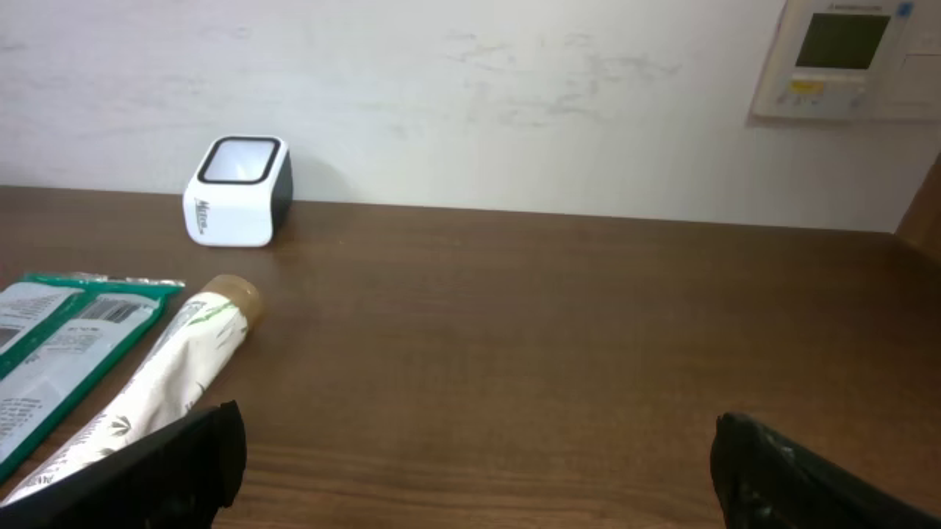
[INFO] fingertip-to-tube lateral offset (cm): left by 18
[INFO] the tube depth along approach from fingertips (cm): 21
